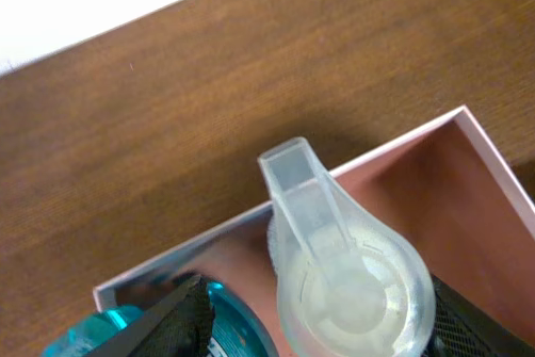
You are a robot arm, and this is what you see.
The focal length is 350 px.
tool tip to the box at [434, 181] = 17 cm
